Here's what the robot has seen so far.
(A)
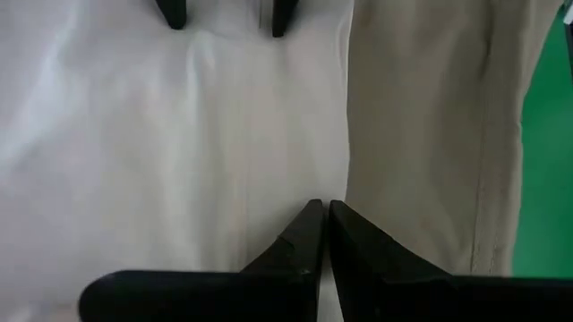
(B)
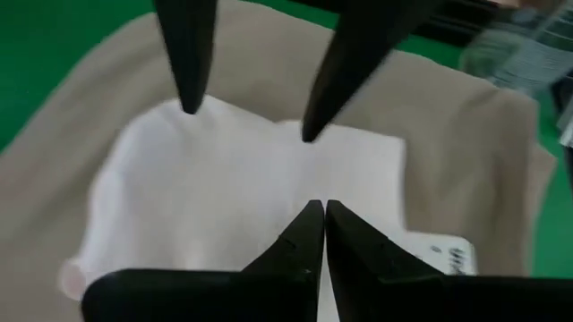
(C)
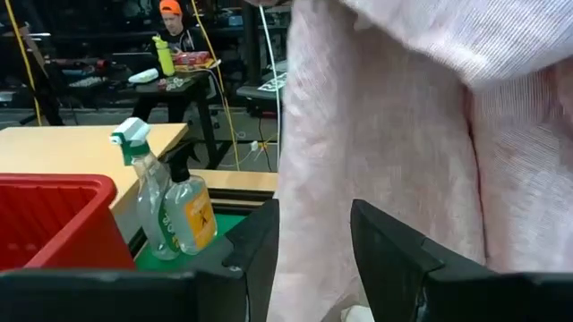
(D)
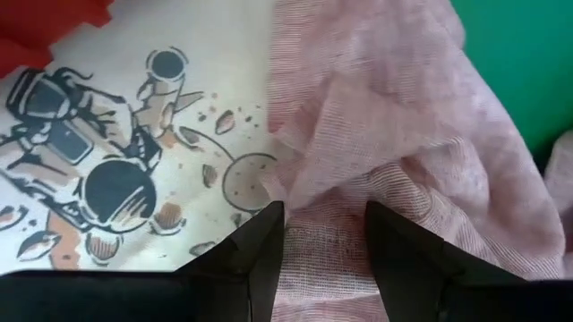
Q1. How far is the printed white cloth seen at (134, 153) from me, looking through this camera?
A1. In this image, the depth of the printed white cloth seen at (134, 153) is roughly 14.9 centimeters.

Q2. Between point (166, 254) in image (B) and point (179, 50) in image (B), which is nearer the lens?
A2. Comparing how far point (179, 50) in image (B) and point (166, 254) in image (B) are from the camera, the nearer is point (179, 50) in image (B).

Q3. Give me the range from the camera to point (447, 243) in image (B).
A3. Point (447, 243) in image (B) sits 14.1 centimeters from the camera.

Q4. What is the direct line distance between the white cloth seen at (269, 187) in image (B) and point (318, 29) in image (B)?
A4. Taking depth into account, the white cloth seen at (269, 187) in image (B) and point (318, 29) in image (B) are 12.6 centimeters apart.

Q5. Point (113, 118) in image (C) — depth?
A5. Looking through the camera, point (113, 118) in image (C) is about 248.4 centimeters away.

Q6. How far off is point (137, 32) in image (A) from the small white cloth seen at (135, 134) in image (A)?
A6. The Euclidean distance from the small white cloth seen at (135, 134) in image (A) to point (137, 32) in image (A) measures 4.0 centimeters.

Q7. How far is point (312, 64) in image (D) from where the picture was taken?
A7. The z-distance from the camera to point (312, 64) in image (D) is 14.1 centimeters.

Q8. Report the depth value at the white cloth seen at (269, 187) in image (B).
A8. The white cloth seen at (269, 187) in image (B) lies at roughly 14.1 centimeters from the camera.

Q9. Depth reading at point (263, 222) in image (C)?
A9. Seen from the camera, point (263, 222) in image (C) lies at a depth of 8.4 centimeters.

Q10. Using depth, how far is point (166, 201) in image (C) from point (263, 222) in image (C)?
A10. The real-world distance between point (166, 201) in image (C) and point (263, 222) in image (C) is approximately 47.0 centimeters.

